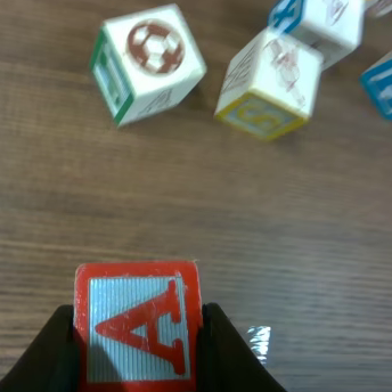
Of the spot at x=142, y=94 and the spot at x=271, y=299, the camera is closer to the spot at x=142, y=94.
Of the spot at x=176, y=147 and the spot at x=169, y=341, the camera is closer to the spot at x=169, y=341.
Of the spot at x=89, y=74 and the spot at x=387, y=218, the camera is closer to the spot at x=89, y=74.
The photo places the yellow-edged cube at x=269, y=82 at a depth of 14.9 centimeters.
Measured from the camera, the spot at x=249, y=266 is 16.6 centimeters away.
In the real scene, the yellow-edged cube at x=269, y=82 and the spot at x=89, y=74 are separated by 7.3 centimeters, point to point.
